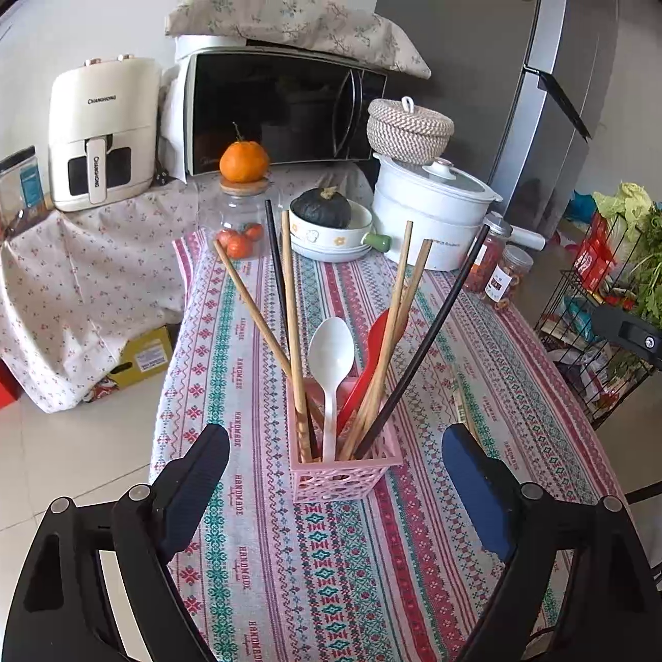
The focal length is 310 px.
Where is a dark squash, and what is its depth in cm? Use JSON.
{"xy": [325, 208], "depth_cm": 49.3}
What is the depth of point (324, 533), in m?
0.247
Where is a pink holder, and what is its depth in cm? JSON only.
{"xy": [316, 481], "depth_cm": 22.6}
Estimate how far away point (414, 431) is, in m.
0.342
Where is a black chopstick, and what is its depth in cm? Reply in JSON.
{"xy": [398, 394], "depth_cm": 22.6}
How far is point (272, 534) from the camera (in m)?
0.238
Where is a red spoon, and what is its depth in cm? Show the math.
Location: (376, 334)
Opposite edges: (342, 429), (388, 309)
Apparent size = √((388 − 342)² + (429 − 309)²) = 129 px
Real size ≈ 10.4 cm
Distance = focal length × real size / apparent size = 310 × 10.4 / 129 = 25.0 cm
